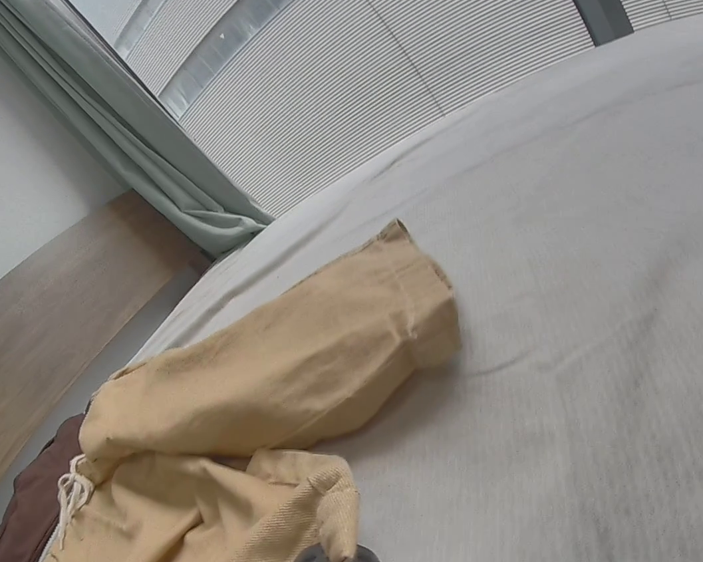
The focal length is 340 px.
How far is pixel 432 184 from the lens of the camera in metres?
0.409

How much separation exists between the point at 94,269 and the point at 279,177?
2.347 feet

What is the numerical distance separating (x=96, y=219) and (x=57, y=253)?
20.6cm

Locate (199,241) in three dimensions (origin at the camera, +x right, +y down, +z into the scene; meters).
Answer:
(-0.585, -0.170, 1.288)

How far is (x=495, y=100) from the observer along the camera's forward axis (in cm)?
71.4

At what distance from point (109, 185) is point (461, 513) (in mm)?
1577

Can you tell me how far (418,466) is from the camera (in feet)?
0.376

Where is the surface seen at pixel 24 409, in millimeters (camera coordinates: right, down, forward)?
(-884, 289, 647)

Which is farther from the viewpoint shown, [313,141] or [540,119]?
[313,141]

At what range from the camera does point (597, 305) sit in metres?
0.126

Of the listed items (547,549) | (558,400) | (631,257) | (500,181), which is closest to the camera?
(547,549)

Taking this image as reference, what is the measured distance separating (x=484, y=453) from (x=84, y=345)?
116.4 cm

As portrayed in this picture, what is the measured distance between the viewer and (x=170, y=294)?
1.226m

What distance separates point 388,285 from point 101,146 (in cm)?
138.5

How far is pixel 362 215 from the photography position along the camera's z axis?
0.493 metres

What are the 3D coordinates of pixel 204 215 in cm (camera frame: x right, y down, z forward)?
(-52.9, -25.6, 121.7)

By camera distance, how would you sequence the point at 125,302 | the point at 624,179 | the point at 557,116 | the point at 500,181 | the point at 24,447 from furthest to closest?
the point at 125,302 > the point at 24,447 > the point at 557,116 > the point at 500,181 > the point at 624,179

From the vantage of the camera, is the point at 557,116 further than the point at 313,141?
No

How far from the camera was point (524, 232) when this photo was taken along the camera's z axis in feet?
0.675

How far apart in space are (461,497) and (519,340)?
71mm

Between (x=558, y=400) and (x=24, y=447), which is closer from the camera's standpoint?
(x=558, y=400)

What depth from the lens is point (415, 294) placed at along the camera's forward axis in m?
0.194

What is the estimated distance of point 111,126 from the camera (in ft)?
3.528
